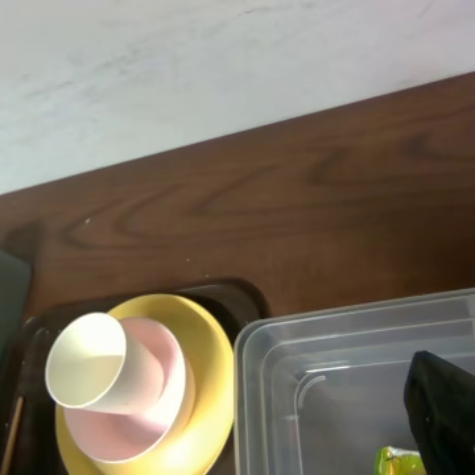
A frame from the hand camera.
the cream cup seen at [91, 363] sideways correction - left by 0.08 m
axial distance tip to the pinkish cup seen at [169, 391] - 0.20 m
